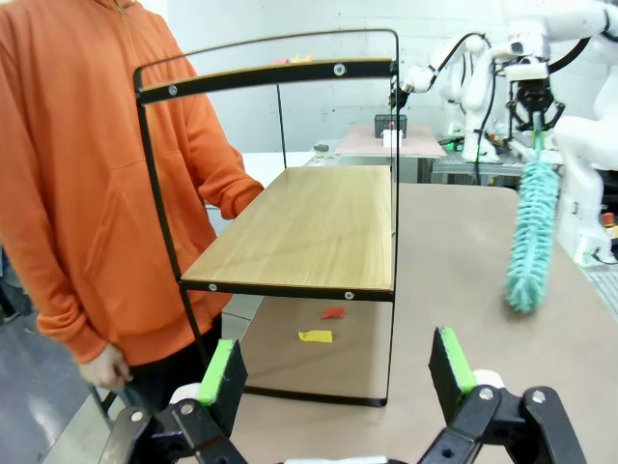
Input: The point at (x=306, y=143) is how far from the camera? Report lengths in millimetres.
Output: 3669 mm.
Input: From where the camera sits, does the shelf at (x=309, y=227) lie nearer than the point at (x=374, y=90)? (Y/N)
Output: Y.
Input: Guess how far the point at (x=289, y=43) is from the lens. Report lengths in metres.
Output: 3.159 m.
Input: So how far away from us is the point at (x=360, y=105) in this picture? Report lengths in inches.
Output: 134.3 in.
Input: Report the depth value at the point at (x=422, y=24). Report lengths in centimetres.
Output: 277.5 cm.
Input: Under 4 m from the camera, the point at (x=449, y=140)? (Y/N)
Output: Y.
